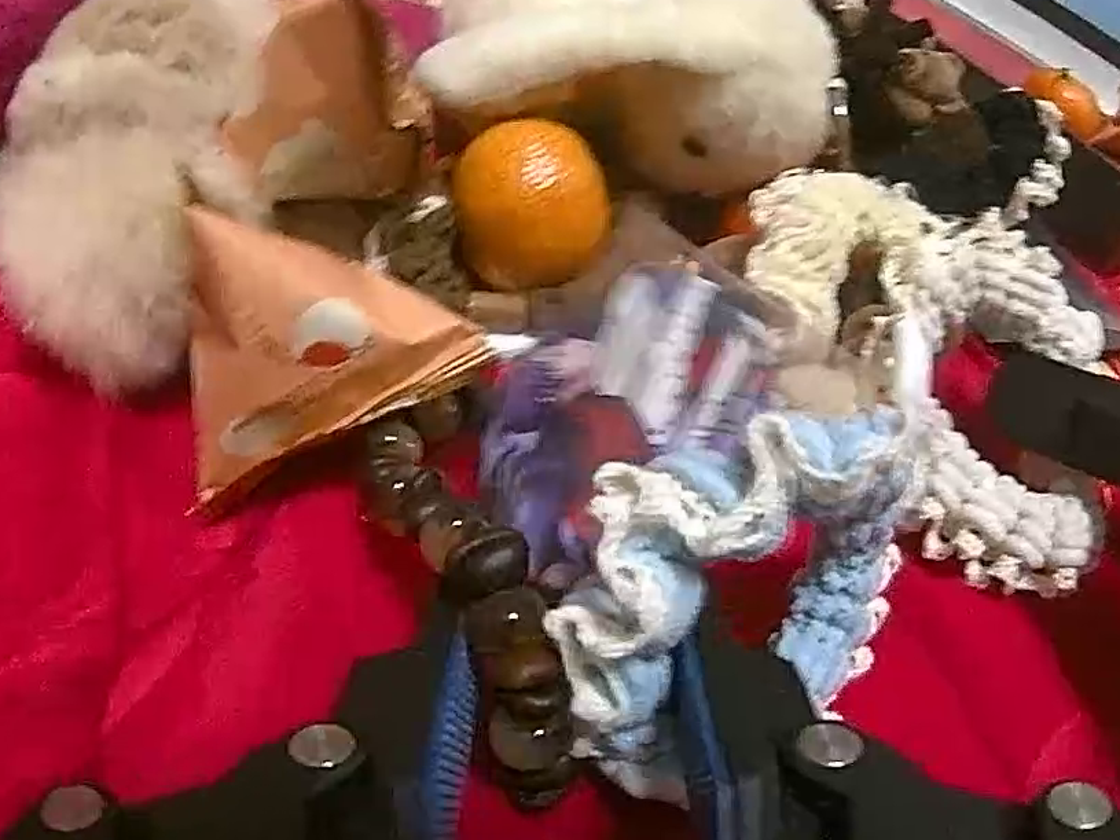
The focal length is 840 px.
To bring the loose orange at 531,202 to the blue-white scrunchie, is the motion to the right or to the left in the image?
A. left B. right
B
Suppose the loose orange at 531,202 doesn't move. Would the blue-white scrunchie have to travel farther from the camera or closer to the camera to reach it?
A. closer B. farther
B
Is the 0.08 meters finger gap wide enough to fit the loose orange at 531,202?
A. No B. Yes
B
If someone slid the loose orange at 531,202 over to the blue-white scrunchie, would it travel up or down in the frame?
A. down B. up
A
